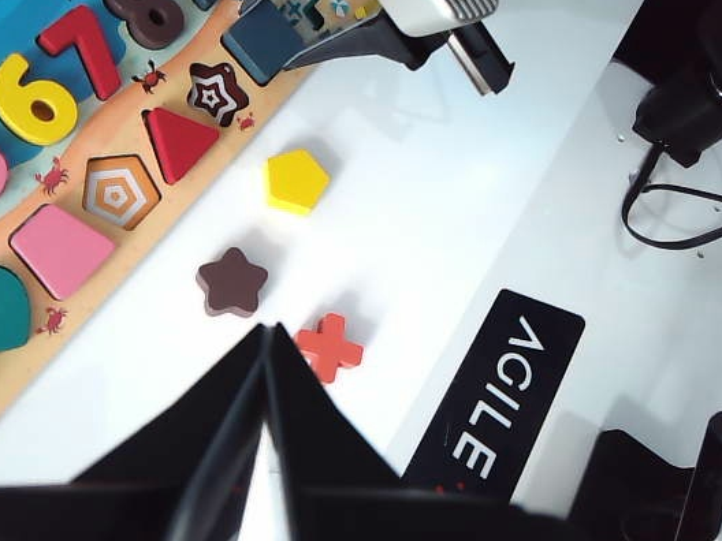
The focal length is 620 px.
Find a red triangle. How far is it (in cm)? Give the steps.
Position in the image: (182, 141)
Endpoints: (155, 148), (214, 128)
Size in the image = √((214 − 155)² + (148 − 128)²) = 62 px
Physical size ≈ 3.2 cm
Distance = focal length × physical size / size in the image = 620 × 3.2 / 62 = 32.0 cm
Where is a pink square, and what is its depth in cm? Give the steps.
Position in the image: (60, 247)
Endpoints: (30, 217), (90, 277)
Size in the image = √((90 − 30)² + (277 − 217)²) = 85 px
Physical size ≈ 3.5 cm
Distance = focal length × physical size / size in the image = 620 × 3.5 / 85 = 25.5 cm
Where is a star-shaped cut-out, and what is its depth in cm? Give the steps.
Position in the image: (230, 282)
Endpoints: (197, 280), (264, 283)
Size in the image = √((264 − 197)² + (283 − 280)²) = 67 px
Physical size ≈ 3.2 cm
Distance = focal length × physical size / size in the image = 620 × 3.2 / 67 = 29.6 cm
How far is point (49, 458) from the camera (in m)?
0.26
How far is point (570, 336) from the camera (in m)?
0.41
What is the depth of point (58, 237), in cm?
26.4
